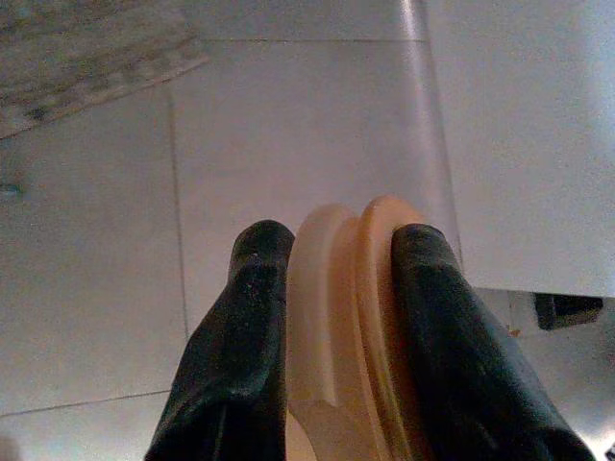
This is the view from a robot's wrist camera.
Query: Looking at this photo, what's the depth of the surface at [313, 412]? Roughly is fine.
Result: Around 68 millimeters.
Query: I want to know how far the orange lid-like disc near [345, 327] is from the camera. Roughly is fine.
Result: Roughly 74 millimeters.
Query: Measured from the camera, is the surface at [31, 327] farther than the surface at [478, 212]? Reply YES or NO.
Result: NO
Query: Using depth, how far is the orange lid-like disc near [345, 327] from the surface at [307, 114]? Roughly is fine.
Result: About 660 millimeters.
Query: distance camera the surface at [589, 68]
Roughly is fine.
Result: That's 440 millimeters.
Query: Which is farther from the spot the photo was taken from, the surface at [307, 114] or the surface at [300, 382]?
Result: That's the surface at [307, 114].
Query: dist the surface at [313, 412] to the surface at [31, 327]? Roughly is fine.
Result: Just about 686 millimeters.
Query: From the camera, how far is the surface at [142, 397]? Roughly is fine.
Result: I'd estimate 607 millimeters.
